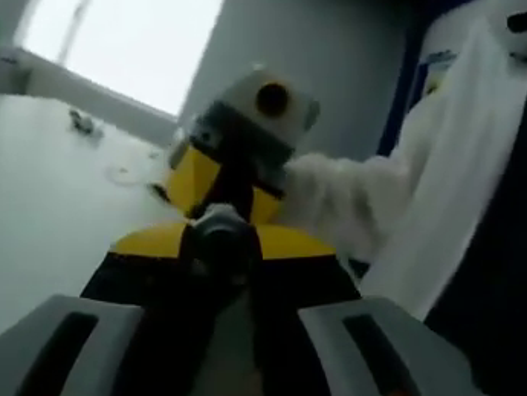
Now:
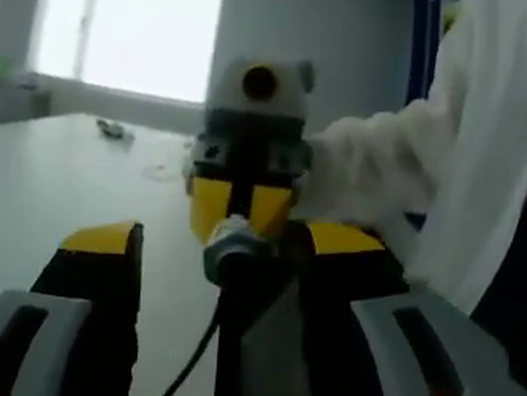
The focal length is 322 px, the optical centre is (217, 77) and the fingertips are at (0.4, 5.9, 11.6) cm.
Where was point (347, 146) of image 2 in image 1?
[311, 181]
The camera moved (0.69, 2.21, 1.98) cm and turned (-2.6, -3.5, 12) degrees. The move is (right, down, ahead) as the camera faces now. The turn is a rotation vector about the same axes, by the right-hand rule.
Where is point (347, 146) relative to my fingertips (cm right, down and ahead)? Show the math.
Same point in image 1: (311, 181)
Lens distortion: too large to triangulate
Depth ≈ 33.6 cm
Right of the camera ≈ 14.6 cm
Down from the camera ≈ 7.7 cm
Offset = (right, down, depth) - fingertips = (14.6, 7.7, 33.6) - (0.4, 5.9, 11.6) = (14.2, 1.8, 22.0) cm
Between the fingers? no
